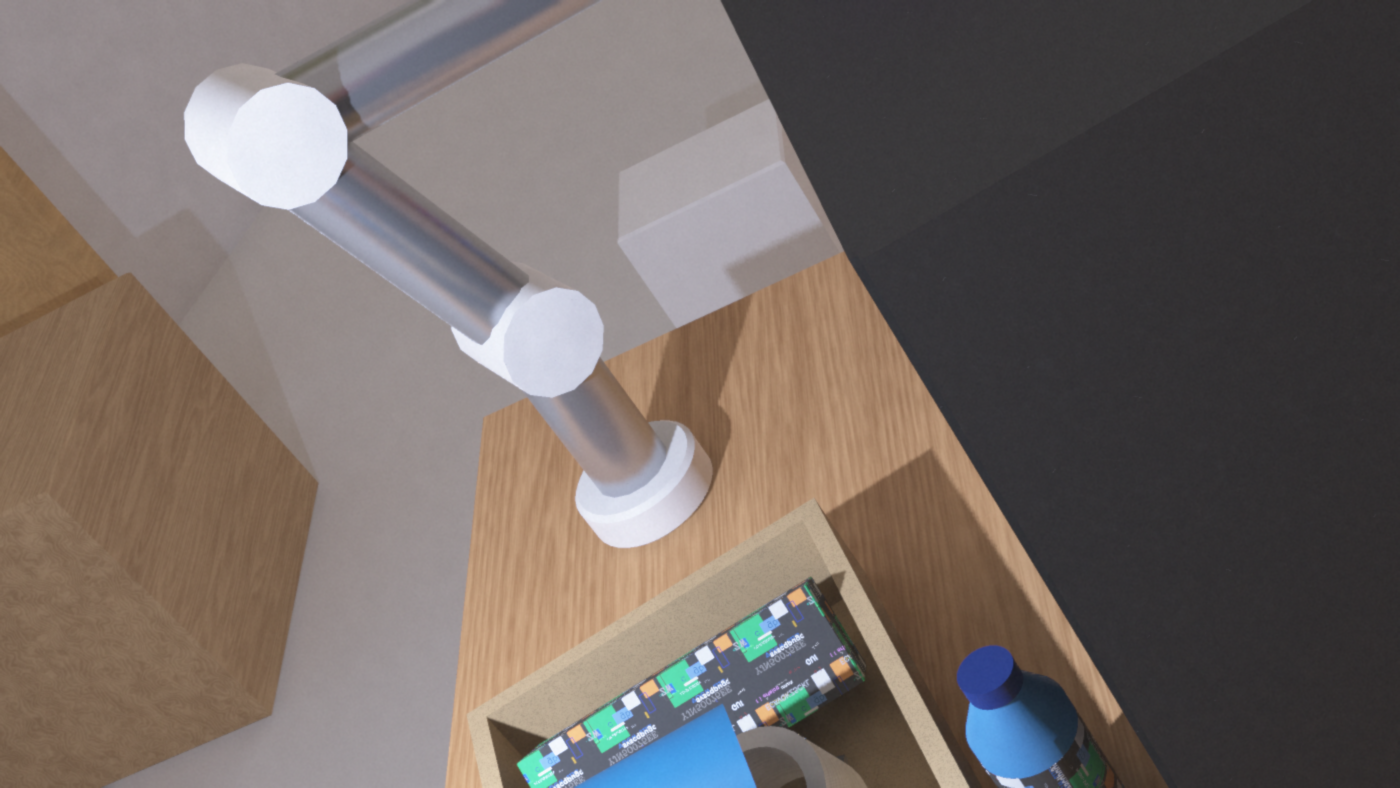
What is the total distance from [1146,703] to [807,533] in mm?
429

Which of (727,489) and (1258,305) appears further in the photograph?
(727,489)

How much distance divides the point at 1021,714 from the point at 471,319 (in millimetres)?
491

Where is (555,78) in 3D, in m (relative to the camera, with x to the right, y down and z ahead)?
(-0.276, -0.603, 3.703)

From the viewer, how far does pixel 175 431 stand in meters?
2.732

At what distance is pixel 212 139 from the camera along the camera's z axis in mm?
1158

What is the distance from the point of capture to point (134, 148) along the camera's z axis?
3.718 meters

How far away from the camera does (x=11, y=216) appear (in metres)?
3.051

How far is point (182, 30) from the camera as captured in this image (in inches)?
151.27

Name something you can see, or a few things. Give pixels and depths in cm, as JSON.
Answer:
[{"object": "box", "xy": [728, 669], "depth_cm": 112.2}]

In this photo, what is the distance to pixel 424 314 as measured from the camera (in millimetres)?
3283

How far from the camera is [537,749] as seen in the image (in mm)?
1152

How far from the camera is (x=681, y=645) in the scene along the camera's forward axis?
122.5cm

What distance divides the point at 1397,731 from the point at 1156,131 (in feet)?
1.080

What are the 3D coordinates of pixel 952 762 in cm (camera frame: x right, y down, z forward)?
(13.0, 19.0, 99.9)

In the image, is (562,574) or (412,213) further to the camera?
(562,574)

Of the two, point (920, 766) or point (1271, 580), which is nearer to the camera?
point (1271, 580)

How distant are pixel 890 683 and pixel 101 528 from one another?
1.665 metres
